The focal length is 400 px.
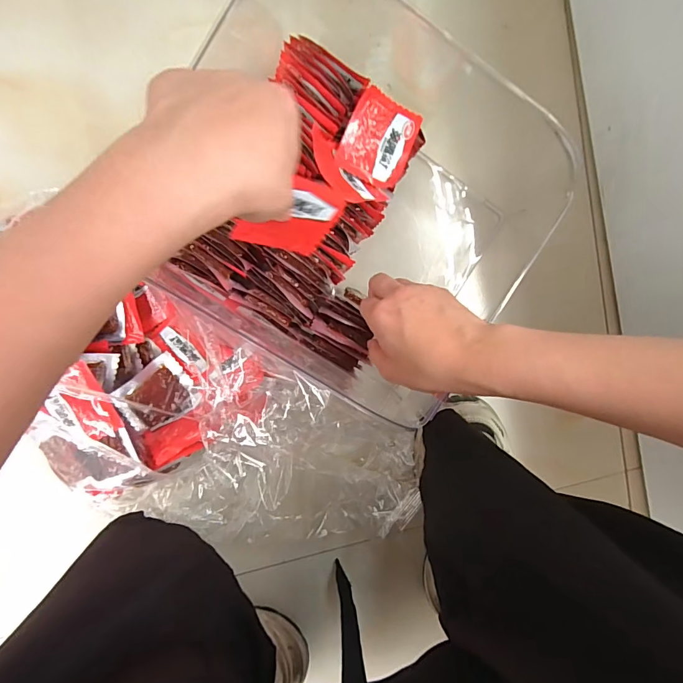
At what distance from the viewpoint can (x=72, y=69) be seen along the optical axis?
380 millimetres

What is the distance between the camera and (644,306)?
43.2 centimetres

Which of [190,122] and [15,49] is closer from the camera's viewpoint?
[190,122]

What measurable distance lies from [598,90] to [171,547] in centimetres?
61.0

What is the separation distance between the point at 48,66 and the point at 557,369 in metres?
0.504

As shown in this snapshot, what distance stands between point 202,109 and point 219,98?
0.014 metres

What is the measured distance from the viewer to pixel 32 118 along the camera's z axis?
0.379 metres

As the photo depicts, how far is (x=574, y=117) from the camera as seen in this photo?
1.416 ft

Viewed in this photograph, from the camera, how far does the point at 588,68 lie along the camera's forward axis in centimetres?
41.5

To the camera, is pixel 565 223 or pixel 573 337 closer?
pixel 573 337

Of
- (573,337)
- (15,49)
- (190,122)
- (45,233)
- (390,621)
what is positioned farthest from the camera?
(390,621)

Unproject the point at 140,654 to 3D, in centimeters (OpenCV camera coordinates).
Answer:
(-13.0, 20.3, 26.3)

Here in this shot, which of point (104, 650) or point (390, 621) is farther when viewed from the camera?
point (390, 621)

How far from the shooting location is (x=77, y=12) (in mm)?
375

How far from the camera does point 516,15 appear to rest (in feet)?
1.350

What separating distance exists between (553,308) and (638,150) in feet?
0.592

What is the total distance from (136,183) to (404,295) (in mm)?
197

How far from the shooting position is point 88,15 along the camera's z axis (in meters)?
0.376

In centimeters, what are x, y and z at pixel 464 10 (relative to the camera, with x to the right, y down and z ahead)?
(12.6, -34.0, 41.5)

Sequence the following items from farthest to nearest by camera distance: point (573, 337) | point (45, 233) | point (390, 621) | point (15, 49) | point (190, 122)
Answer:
point (390, 621)
point (15, 49)
point (573, 337)
point (190, 122)
point (45, 233)

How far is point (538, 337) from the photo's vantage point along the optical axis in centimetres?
24.2

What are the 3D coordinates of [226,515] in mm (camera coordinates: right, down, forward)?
(-125, 190, 441)

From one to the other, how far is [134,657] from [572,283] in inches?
21.01
